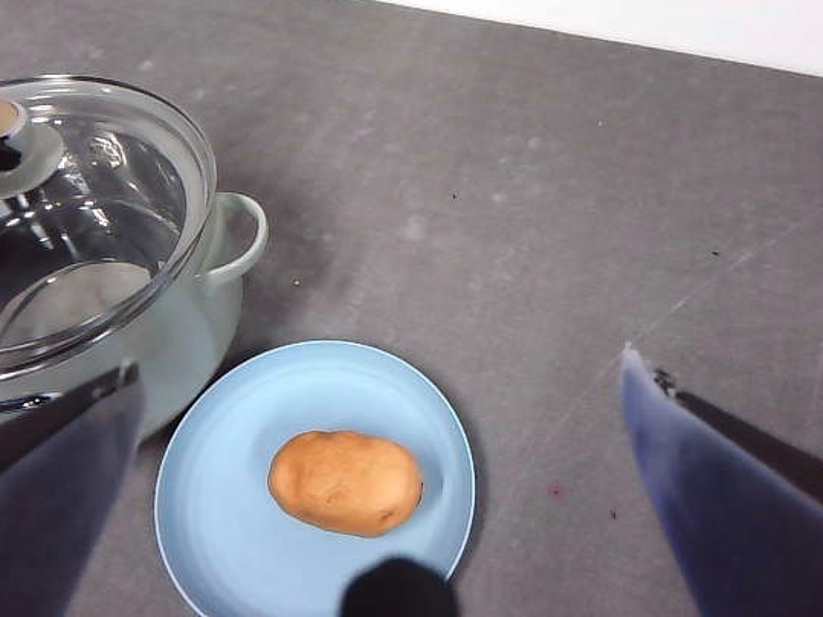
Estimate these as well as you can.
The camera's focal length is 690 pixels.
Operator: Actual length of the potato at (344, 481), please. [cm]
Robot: Somewhere around 9.1 centimetres.
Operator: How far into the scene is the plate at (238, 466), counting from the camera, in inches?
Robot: About 18.2 inches.
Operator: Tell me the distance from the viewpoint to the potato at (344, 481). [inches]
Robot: It's 15.9 inches away.
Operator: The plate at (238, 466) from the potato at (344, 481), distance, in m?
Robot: I get 0.095 metres.
